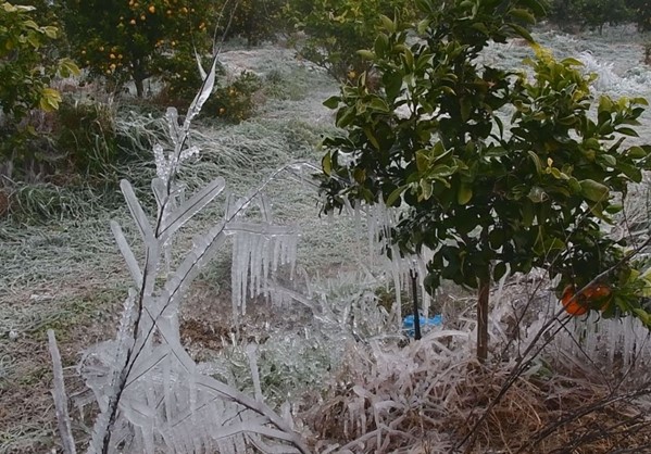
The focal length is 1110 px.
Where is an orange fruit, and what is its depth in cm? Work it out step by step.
Location: (586, 299)
Edge pixels: (562, 302), (612, 293)
Apparent size = sqrt((612 - 562)**2 + (302 - 293)**2) = 51 px
Physical size ~ 9.1 cm
Depth = focal length * physical size / apparent size = 1110 * 9.1 / 51 = 198.1 cm
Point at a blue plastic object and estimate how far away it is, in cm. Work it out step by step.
Location: (423, 323)
Edge pixels: (402, 326), (442, 319)
Apparent size = sqrt((442 - 402)**2 + (326 - 319)**2) = 41 px
Physical size ~ 10.1 cm
Depth = focal length * physical size / apparent size = 1110 * 10.1 / 41 = 273.4 cm
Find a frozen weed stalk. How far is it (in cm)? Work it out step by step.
Location: (150, 323)
Edge pixels: (160, 450), (215, 55)
Apparent size = sqrt((215 - 160)**2 + (450 - 55)**2) = 399 px
Physical size ~ 66.7 cm
Depth = focal length * physical size / apparent size = 1110 * 66.7 / 399 = 185.6 cm
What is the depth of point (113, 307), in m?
3.004
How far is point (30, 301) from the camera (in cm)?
305.1
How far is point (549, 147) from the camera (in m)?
1.937
